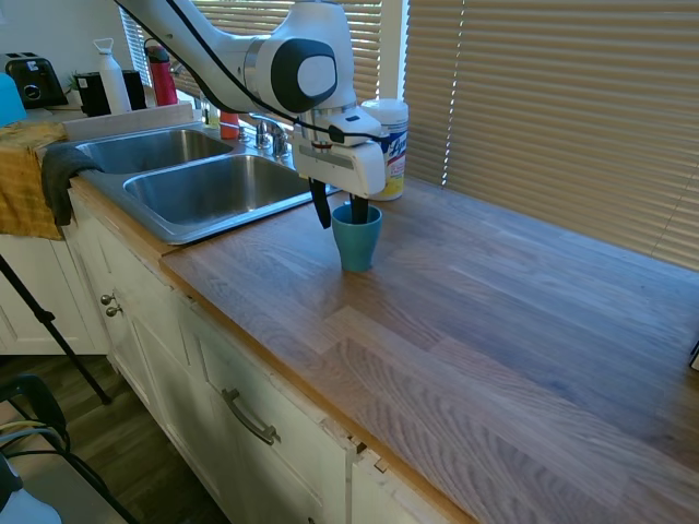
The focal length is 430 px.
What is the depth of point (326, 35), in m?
0.547
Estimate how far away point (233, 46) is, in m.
0.538
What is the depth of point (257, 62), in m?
0.508
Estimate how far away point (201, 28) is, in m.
0.526
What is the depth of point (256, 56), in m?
0.509
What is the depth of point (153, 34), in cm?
49.7
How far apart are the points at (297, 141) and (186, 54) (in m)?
0.226
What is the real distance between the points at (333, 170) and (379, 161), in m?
0.085
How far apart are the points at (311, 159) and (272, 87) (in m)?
0.199
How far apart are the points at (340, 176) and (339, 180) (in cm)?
0.9
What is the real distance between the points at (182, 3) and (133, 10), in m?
0.066
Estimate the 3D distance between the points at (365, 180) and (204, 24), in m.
0.277
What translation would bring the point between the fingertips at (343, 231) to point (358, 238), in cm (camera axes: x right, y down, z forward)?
2.6, 1.3, -3.9
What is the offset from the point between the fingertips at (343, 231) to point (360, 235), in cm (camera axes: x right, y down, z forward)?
2.9, 0.8, -4.0
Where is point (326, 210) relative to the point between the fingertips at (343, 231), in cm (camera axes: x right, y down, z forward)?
-3.1, -3.9, 1.1
